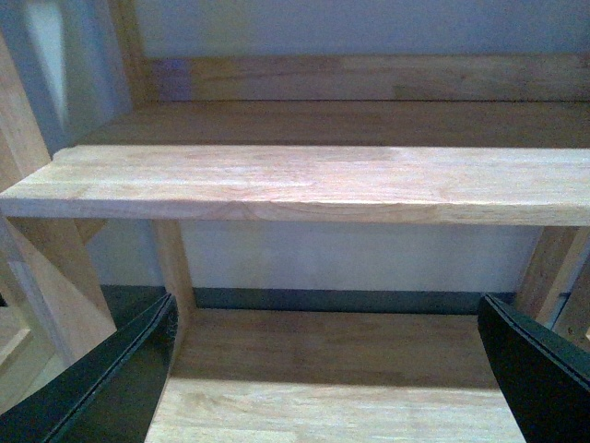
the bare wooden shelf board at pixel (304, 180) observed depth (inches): 10.9
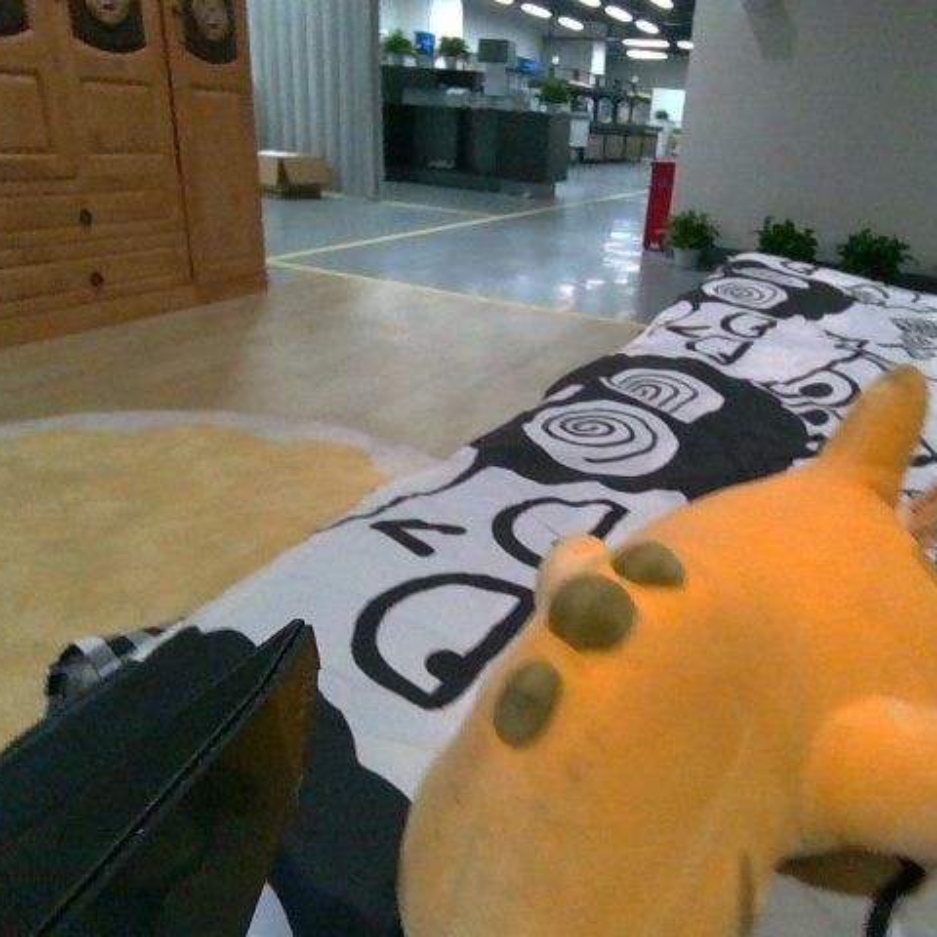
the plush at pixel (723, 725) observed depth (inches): 7.9
